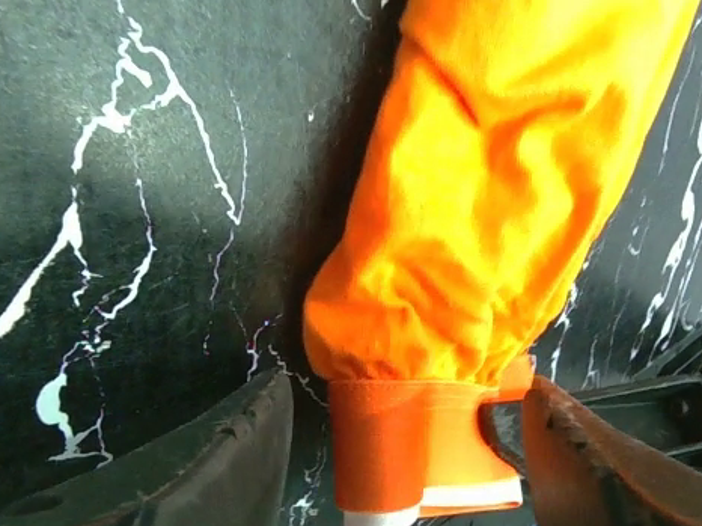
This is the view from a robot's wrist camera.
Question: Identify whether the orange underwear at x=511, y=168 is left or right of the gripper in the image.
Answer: Right

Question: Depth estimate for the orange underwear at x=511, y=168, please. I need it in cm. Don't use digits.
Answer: Fifteen centimetres

